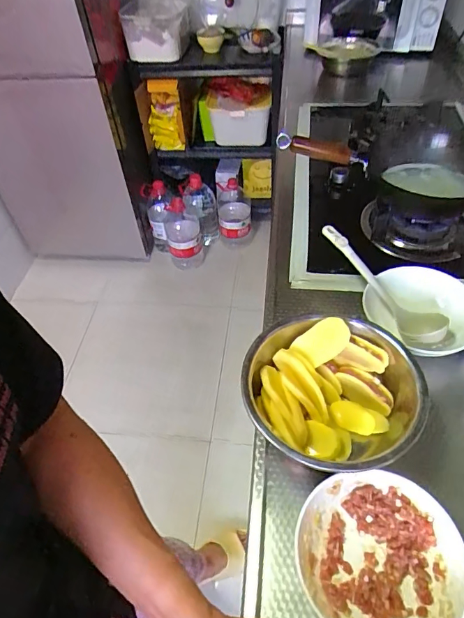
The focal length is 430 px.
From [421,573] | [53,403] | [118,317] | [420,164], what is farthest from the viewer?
[118,317]

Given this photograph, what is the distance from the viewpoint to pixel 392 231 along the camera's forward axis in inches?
32.83

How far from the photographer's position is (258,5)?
5.086 ft

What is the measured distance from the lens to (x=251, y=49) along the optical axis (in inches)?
60.92

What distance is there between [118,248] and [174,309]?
40.2cm

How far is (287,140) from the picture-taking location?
773mm

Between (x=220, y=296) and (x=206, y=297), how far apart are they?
0.216 feet

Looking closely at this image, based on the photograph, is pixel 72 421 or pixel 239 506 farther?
pixel 239 506

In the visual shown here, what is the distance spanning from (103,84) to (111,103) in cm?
7.8

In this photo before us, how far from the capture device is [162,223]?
1872 millimetres

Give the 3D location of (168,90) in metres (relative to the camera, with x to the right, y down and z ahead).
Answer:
(-0.240, -0.828, 1.622)

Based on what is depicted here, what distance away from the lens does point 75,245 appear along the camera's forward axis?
200.2cm

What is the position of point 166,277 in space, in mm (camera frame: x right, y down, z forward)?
(-298, -141, 1937)

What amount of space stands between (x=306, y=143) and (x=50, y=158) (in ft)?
4.45

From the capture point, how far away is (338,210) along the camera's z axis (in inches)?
39.72

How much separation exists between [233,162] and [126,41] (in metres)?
0.60

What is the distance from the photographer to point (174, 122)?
1.69 m

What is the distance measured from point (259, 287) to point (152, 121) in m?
0.82

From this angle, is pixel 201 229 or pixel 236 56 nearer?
pixel 236 56

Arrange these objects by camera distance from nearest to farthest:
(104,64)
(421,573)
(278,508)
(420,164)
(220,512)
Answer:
(421,573) < (278,508) < (420,164) < (220,512) < (104,64)

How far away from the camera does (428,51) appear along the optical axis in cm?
165.7

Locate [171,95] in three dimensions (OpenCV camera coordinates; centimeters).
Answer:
(-23.0, -82.1, 164.6)

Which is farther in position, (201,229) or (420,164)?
(201,229)
